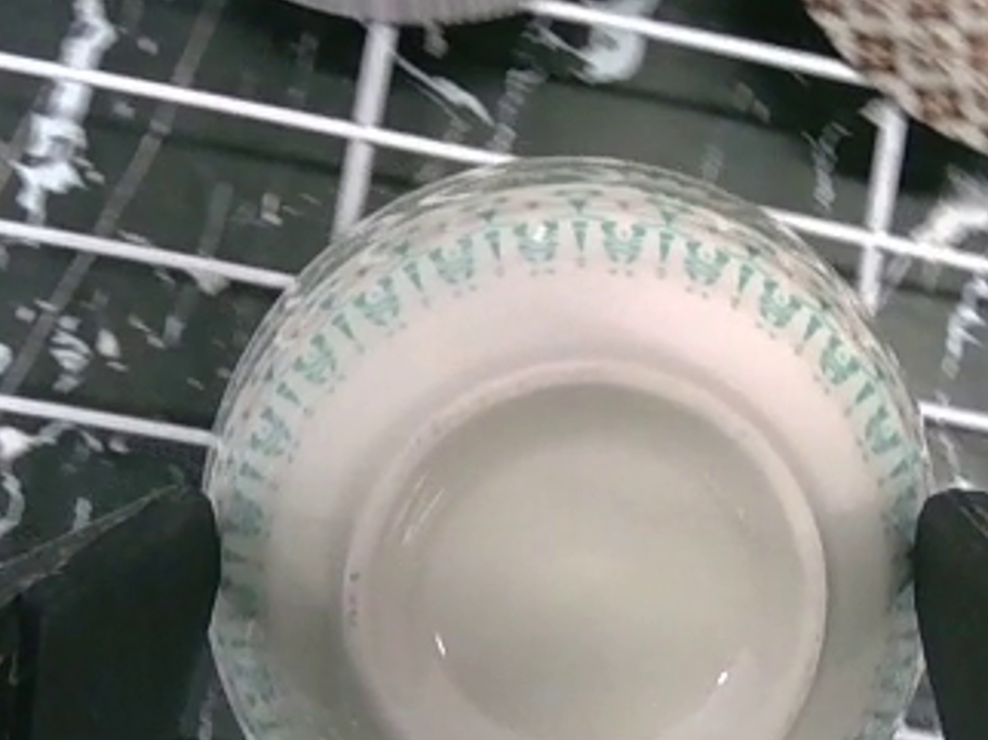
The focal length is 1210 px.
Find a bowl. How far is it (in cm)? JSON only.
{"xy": [563, 471], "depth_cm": 13.1}
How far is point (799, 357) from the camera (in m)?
0.14
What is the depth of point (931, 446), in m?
0.24
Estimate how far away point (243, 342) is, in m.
0.23
